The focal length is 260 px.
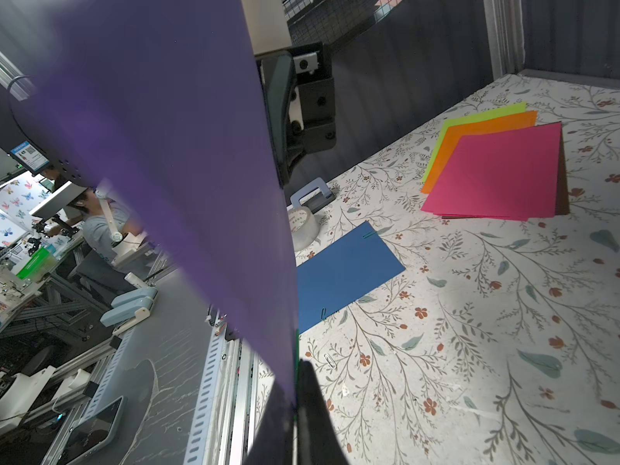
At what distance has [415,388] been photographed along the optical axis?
0.30 m

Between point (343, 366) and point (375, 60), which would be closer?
point (343, 366)

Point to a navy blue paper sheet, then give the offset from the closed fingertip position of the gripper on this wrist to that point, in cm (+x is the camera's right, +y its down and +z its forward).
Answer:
(345,274), offset (6.6, 2.1, 37.9)

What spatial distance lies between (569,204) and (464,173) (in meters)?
0.16

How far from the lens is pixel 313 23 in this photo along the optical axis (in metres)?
0.56

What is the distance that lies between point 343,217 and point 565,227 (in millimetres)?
355

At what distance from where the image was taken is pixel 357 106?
70.0 centimetres

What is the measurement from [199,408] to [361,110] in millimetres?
723

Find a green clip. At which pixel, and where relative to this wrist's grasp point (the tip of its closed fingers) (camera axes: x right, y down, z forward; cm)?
(369,235), offset (11.7, -4.5, 41.4)

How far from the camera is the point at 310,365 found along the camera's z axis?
3.56 inches

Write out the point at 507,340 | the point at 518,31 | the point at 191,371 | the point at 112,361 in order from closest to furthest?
the point at 507,340, the point at 191,371, the point at 518,31, the point at 112,361

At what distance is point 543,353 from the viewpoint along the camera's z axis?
27.1 centimetres

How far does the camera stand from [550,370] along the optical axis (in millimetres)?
261

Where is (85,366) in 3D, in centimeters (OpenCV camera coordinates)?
(-67.5, 37.6, 75.5)

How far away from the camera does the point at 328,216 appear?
629 millimetres

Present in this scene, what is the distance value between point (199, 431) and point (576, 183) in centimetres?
64.5

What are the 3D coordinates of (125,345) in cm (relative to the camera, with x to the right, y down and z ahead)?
(-52.3, 29.7, 71.8)

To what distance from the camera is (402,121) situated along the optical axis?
0.73 metres
